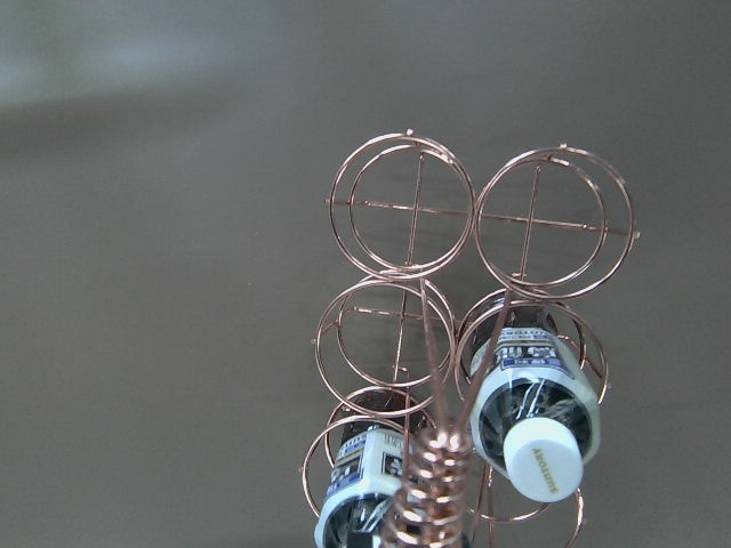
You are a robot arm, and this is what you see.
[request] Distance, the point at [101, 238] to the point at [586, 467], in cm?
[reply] 47.9 cm
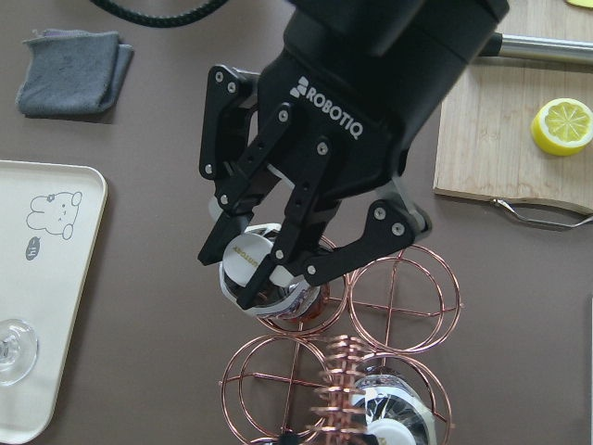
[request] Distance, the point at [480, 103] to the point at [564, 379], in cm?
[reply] 30.5 cm
